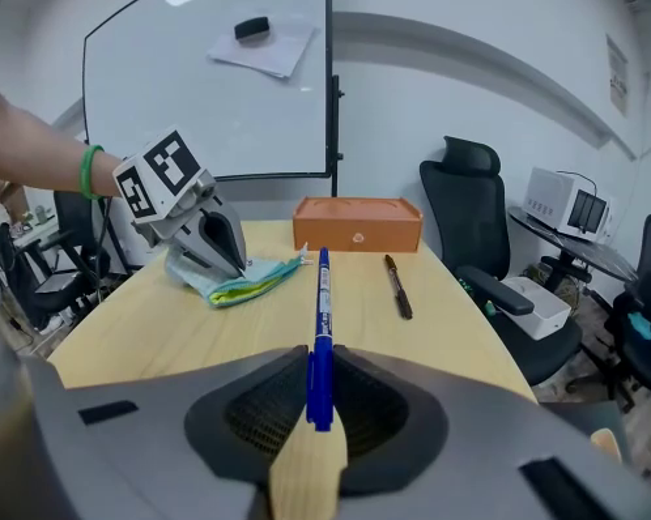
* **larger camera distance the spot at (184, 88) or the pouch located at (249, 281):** spot at (184, 88)
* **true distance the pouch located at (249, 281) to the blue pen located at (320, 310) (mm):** 157
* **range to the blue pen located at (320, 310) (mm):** 137
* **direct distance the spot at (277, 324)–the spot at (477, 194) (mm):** 1010
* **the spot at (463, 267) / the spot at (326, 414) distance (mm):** 595
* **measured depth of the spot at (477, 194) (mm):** 760
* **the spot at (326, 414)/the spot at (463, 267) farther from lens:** spot at (463, 267)
